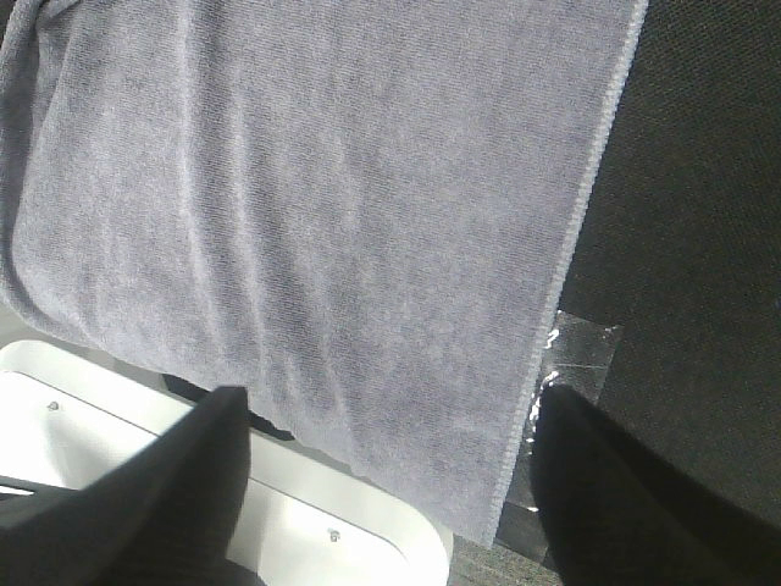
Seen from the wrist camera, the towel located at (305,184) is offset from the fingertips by 36mm to the left.
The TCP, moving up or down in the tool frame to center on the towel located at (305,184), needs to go 8mm up.
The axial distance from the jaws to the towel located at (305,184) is 181mm.
